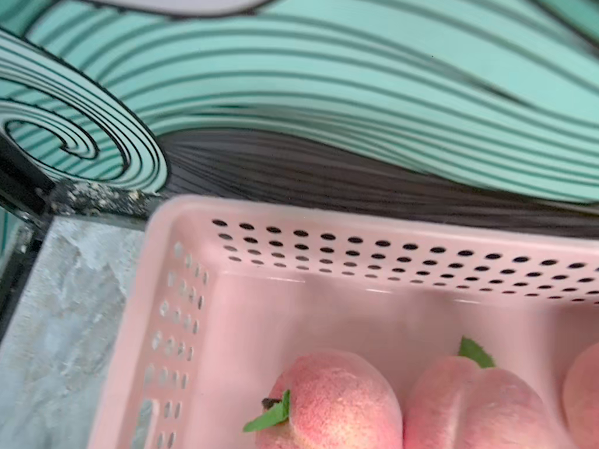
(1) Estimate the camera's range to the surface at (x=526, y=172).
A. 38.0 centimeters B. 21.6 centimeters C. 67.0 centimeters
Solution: B
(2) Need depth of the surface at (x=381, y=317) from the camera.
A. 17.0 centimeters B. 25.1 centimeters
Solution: B
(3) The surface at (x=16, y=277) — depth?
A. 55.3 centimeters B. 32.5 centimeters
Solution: B
